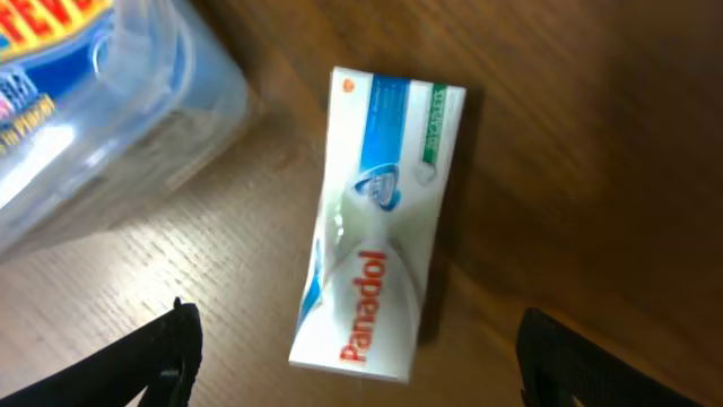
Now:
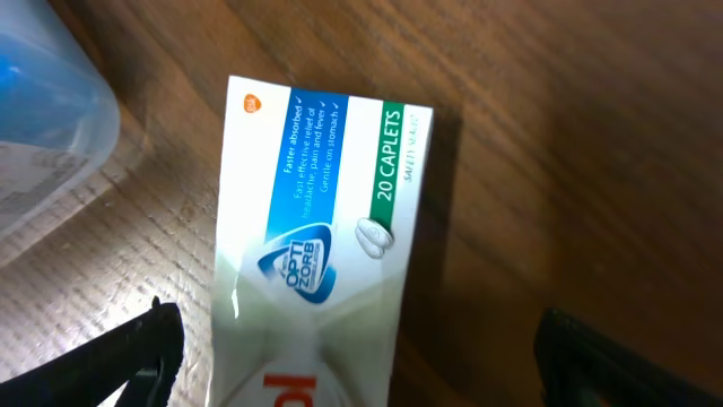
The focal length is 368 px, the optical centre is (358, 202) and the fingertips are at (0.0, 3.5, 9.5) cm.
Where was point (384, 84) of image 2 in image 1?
[430, 63]
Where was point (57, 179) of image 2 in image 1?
[216, 133]
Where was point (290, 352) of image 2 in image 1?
[372, 238]
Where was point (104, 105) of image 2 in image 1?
[238, 83]
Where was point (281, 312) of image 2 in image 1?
[368, 215]
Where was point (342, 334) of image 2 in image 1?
[403, 229]
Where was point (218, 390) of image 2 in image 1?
[330, 259]
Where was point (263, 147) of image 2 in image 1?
[356, 114]
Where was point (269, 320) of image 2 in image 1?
[360, 219]
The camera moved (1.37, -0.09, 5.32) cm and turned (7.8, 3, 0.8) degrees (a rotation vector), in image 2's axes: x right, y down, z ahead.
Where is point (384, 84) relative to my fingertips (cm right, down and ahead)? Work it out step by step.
In image 1: (430, 63)
Lens distortion: small
Corrected for the turn = (430, 63) rotated by (-7.8, -3, -0.8) degrees = (406, 118)
Shift in y = 118 - 84 = 34 px
Pixels from centre = 118 - 202 = -84 px
Depth = (focal length · move down - pixels from centre · move ahead) / shift = (368 · (-0.09) - (-84) · 5.32) / 34 = (-33.12 - (-446.88)) / 34 = 413.76 / 34 = 12.2 cm
Right of the camera = (x - centre x) · depth / focal length = (384 - 358) · 12.2 / 368 = 0.9 cm
Down from the camera = (y - centre y) · depth / focal length = (84 - 202) · 12.2 / 368 = -3.9 cm
From the fingertips = (right, down, depth) - fingertips = (0.9, -3.9, 12.2) - (0.0, 3.5, 9.5) = (0.9, -7.4, 2.7) cm
Would closing now pinch that exact spot? no
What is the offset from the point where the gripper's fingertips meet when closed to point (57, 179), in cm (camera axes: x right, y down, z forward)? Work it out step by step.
In image 1: (216, 133)
Lens distortion: small
Corrected for the turn = (216, 133) rotated by (-7.8, -3, -0.8) degrees = (195, 185)
Shift in x = 195 - 57 = 138 px
Pixels from centre = 195 - 358 = -163 px
Depth = (focal length · move right - pixels from centre · move ahead) / shift = (368 · 1.37 - (-163) · 5.32) / 138 = (504.16 - (-867.16)) / 138 = 1371.32 / 138 = 9.9 cm
Right of the camera = (x - centre x) · depth / focal length = (57 - 358) · 9.9 / 368 = -8.1 cm
Down from the camera = (y - centre y) · depth / focal length = (179 - 202) · 9.9 / 368 = -0.6 cm
From the fingertips = (right, down, depth) - fingertips = (-8.1, -0.6, 9.9) - (0.0, 3.5, 9.5) = (-8.1, -4.1, 0.4) cm
Would closing now pinch that exact spot? no
